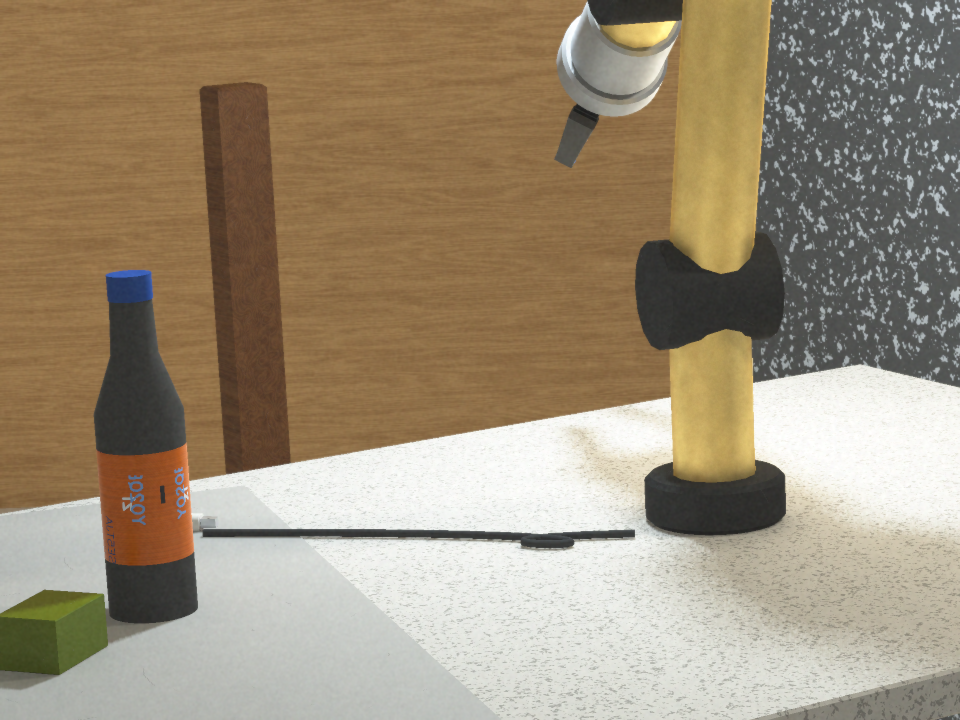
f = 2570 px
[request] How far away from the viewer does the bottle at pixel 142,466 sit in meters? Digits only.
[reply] 1.69
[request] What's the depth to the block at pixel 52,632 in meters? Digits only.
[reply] 1.60
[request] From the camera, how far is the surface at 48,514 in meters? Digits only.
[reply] 2.01
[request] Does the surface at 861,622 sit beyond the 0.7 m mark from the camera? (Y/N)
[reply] Y.
